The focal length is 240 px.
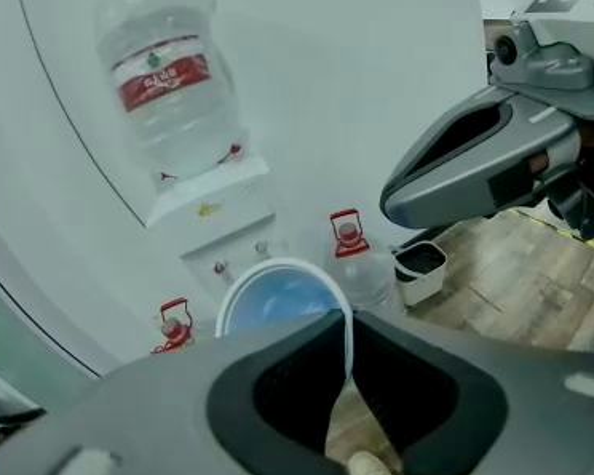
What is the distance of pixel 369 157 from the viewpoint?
2.823 feet

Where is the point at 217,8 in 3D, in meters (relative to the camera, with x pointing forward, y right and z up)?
(0.501, -0.260, 0.624)

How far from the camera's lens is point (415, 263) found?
0.99m

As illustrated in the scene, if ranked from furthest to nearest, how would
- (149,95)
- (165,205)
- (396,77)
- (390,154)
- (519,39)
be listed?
(390,154) > (396,77) > (165,205) > (149,95) > (519,39)

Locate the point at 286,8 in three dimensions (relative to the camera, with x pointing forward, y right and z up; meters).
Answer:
(0.538, -0.065, 0.675)

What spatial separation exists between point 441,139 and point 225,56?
0.71m

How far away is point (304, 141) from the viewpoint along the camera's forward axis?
0.77 m

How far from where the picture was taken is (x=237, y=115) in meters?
0.56

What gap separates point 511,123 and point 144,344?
1.19 m

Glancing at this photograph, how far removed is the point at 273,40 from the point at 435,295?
1209 millimetres

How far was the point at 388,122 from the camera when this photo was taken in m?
0.81

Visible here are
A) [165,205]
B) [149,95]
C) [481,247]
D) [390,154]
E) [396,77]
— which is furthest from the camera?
[481,247]

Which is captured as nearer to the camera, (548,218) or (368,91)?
(368,91)

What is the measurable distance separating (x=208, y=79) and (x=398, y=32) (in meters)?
0.72

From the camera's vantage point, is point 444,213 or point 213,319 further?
point 213,319

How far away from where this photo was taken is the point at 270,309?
14.6cm

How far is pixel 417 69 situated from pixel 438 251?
79.0cm

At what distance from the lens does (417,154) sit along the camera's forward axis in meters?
0.12

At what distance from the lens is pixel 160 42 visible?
0.35 meters

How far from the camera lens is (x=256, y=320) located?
14.4 centimetres

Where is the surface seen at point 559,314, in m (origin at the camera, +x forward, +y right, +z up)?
(0.640, 1.047, -0.383)

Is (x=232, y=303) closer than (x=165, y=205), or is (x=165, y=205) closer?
(x=232, y=303)

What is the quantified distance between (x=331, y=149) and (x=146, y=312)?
95.7cm
